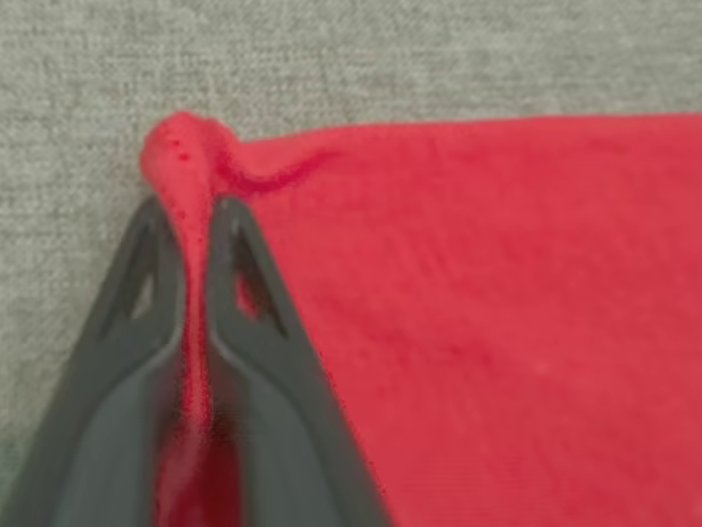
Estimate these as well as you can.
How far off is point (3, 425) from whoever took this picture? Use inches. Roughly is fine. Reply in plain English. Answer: From where the picture was taken, point (3, 425) is about 3 in away.
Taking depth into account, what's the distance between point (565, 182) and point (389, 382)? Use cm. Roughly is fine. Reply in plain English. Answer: Going straight from point (565, 182) to point (389, 382) covers 5 cm.
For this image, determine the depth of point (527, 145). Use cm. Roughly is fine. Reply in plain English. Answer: The z-distance from the camera to point (527, 145) is 13 cm.
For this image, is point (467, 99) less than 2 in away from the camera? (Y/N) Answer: N.
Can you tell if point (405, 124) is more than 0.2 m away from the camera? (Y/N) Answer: N.
